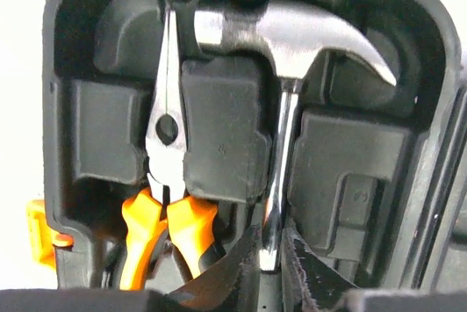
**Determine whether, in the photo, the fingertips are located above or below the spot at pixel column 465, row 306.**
Above

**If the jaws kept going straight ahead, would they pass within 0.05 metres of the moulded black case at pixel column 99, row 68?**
No

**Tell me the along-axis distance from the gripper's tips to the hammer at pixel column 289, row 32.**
0.034 metres

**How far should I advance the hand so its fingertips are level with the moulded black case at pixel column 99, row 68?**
0.046 metres

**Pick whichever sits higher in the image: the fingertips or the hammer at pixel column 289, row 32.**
The hammer at pixel column 289, row 32

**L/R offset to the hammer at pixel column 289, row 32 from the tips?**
Right by 0.006 metres

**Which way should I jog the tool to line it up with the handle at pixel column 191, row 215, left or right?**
Left

